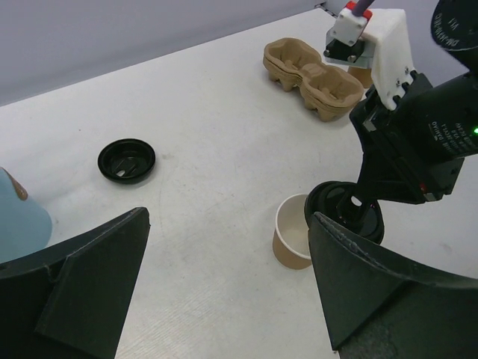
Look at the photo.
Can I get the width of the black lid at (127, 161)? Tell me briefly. 0.088 m
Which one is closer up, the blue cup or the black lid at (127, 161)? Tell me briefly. Looks like the blue cup.
